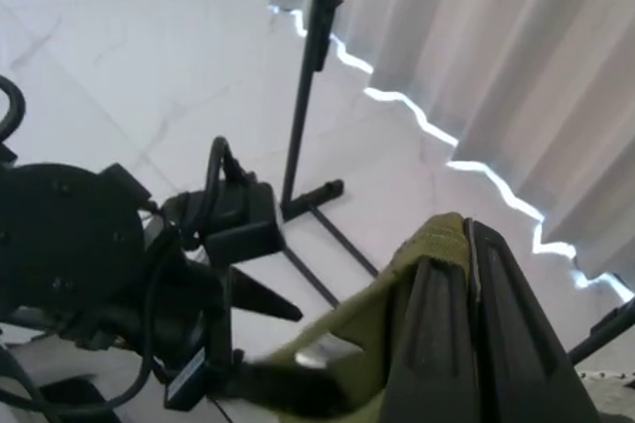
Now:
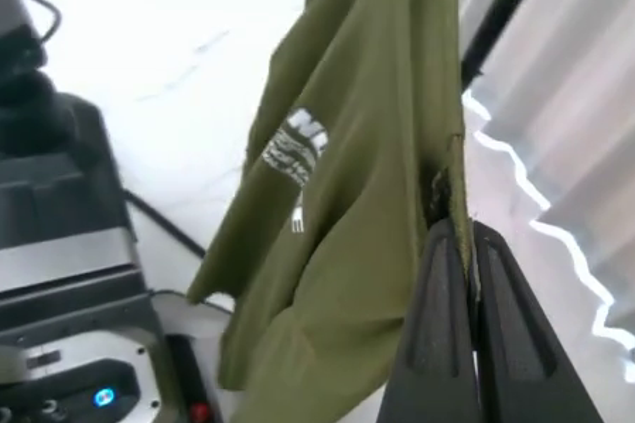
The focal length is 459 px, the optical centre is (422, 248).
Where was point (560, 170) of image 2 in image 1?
[458, 105]
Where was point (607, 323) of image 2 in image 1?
[544, 239]
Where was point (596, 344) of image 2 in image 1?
[540, 262]
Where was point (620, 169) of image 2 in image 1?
[515, 84]
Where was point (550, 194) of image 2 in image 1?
[456, 130]
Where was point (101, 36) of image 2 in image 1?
out of view
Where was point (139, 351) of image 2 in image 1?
out of view
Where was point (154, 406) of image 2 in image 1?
out of view
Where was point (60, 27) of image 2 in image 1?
out of view
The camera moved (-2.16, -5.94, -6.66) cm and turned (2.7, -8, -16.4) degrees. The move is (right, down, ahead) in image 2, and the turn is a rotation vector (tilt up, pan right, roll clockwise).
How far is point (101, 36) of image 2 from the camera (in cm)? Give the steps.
Match in image 1: out of view, so can't triangulate
Depth ≈ 129.5 cm
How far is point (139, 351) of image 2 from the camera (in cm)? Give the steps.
Match in image 1: out of view, so can't triangulate
Depth ≈ 47.6 cm
